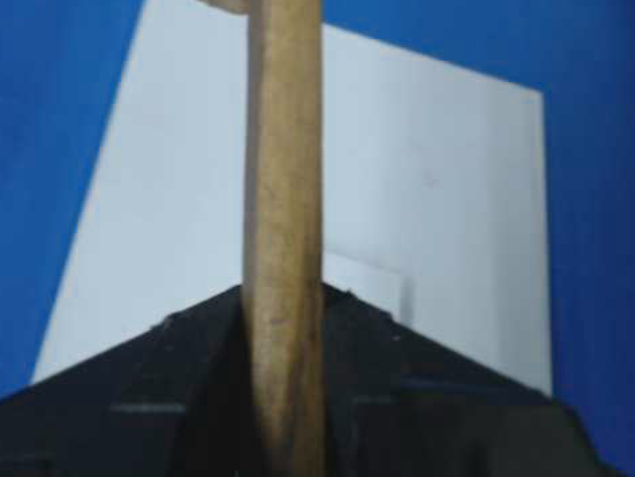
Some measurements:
**Question:** Which is at a greater distance from the camera, pixel column 12, row 70 or pixel column 596, row 82?
**Answer:** pixel column 596, row 82

**Question:** I need to know: is pixel column 525, row 333 nearer the camera than pixel column 607, row 11 is?
**Answer:** yep

**Question:** I need to know which is nearer the camera, pixel column 593, row 295 or pixel column 283, row 150.
**Answer:** pixel column 283, row 150

**Question:** How long would a straight line from pixel column 12, row 70 to pixel column 593, row 295 be?
**Answer:** approx. 298 millimeters

**Question:** Depth of pixel column 480, row 291 from the viewer?
**Answer:** approx. 412 millimeters

**Question:** How much distance lies between pixel column 607, row 11 and pixel column 480, row 291, point to point?
**Answer:** approx. 245 millimeters

**Question:** What is the Euclidean distance between pixel column 525, row 333 and pixel column 596, row 82?
**Answer:** approx. 185 millimeters

